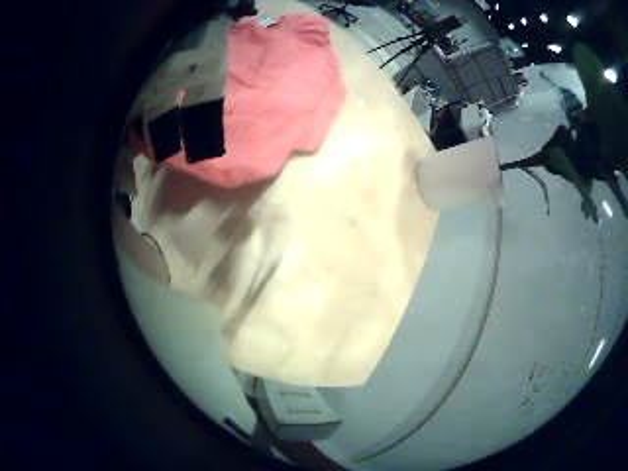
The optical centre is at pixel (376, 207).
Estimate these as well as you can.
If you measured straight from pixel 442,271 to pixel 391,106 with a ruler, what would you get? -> 0.822 metres
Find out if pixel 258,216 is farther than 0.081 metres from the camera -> yep
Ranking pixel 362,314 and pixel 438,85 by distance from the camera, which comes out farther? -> pixel 438,85
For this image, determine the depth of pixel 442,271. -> 0.748 metres
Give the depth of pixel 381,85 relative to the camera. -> 0.349 metres
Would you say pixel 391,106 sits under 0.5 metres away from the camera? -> yep
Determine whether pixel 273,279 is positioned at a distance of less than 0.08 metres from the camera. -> nope
